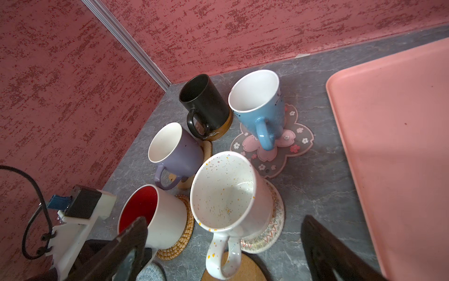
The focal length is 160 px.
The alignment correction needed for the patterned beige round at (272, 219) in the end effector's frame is 3.0 inches right and 4.6 inches down.
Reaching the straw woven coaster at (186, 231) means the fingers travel 2.4 inches left, 7.2 inches down and 4.8 inches forward.
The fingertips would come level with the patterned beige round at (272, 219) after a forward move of 3.6 inches.
